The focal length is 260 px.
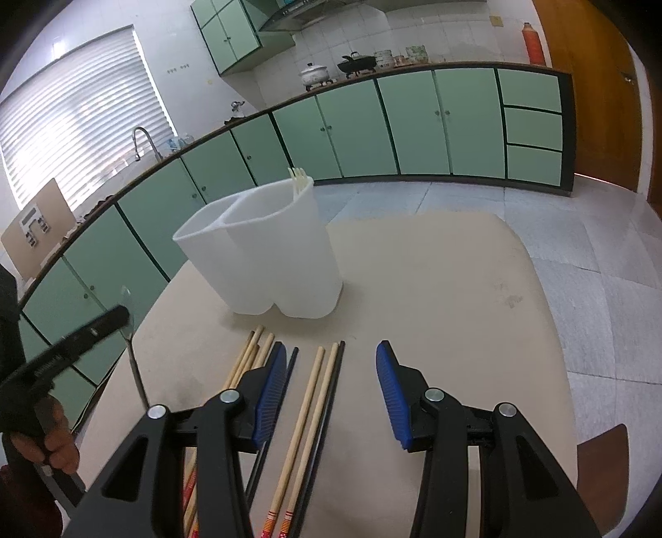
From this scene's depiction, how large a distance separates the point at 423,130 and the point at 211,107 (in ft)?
5.884

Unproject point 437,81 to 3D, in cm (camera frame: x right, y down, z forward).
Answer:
(57.8, -108.3, 96.4)

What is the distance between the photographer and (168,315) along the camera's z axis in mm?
342

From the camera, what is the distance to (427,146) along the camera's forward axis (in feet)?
4.289

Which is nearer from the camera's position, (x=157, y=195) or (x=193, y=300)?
(x=193, y=300)

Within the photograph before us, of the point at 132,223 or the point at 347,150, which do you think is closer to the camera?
the point at 132,223

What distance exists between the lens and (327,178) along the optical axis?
1.907 meters

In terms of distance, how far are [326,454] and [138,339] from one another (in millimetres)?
365

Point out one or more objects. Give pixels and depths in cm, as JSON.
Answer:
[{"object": "chopsticks", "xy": [314, 421], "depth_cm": 16.6}]

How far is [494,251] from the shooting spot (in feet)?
0.757

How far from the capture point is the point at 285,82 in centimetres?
186.6

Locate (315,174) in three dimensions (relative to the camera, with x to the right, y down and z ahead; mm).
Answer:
(-126, -870, 1932)

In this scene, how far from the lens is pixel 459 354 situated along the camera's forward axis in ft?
0.556

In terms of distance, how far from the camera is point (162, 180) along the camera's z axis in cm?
113.5

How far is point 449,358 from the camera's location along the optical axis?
171 millimetres

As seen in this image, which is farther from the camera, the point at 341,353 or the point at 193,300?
the point at 193,300

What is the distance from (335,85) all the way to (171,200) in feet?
4.060

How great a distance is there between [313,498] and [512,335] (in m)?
0.189
